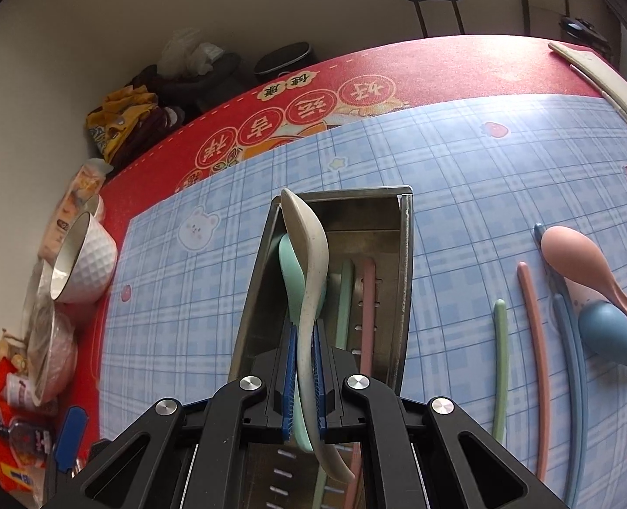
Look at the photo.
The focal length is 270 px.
**Need depth of the surface at x=97, y=287 from the camera.**
29.1 cm.

**Range to the surface at x=385, y=345?**
15.6 cm.

**Estimate the distance between the camera and the surface at x=304, y=375.**
9.6 cm.

**Find the depth of the surface at x=439, y=402.**
6.5 cm.

**How much farther from the camera is the surface at x=395, y=247 than the surface at x=311, y=303?**
6.8 cm.

**How far into the scene is the surface at x=103, y=278, counting from the camera?**
29.7 cm.

